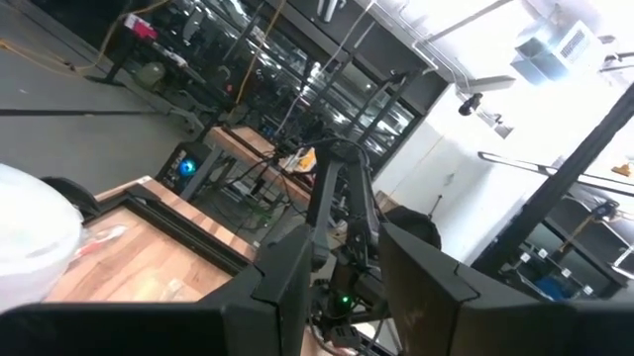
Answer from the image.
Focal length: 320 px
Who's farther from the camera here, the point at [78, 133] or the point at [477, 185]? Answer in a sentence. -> The point at [477, 185] is deeper.
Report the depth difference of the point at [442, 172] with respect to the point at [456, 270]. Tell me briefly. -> 15.9 feet, approximately.
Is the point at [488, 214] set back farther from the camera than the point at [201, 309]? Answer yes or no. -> yes
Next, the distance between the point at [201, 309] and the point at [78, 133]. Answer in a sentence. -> It's about 10.6 feet.
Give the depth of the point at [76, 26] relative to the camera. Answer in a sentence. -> I'd say 13.7 feet.
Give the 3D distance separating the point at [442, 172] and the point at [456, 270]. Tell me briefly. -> Somewhere around 17.0 feet.
